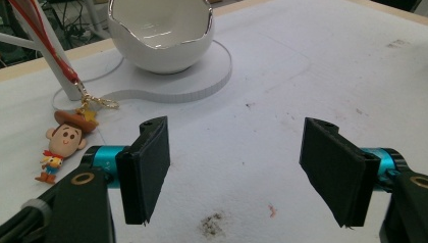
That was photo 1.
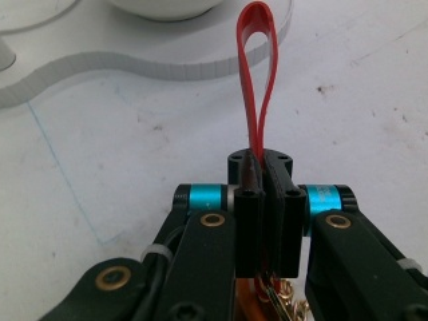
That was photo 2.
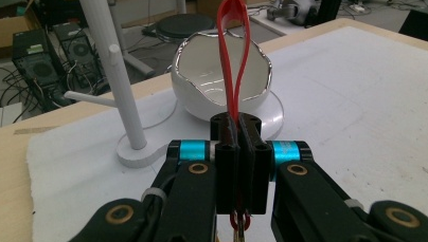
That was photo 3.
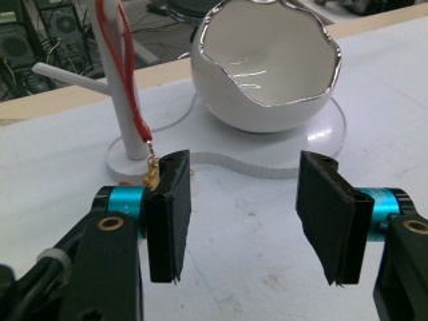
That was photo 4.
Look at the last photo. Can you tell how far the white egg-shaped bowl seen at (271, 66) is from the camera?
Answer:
31 centimetres
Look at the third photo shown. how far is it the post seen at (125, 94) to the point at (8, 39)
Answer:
248 centimetres
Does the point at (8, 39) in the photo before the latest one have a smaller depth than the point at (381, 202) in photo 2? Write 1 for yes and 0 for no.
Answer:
0
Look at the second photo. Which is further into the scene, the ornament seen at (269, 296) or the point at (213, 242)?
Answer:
The ornament seen at (269, 296)
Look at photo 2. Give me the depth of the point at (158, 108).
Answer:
19 centimetres
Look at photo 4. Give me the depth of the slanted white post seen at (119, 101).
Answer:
22 centimetres
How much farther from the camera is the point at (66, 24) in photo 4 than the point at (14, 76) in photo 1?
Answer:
105 centimetres
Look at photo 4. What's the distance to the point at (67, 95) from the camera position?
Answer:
37 centimetres
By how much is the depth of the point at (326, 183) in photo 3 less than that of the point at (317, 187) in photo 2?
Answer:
2 centimetres
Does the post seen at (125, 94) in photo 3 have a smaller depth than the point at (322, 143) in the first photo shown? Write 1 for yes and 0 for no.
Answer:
0
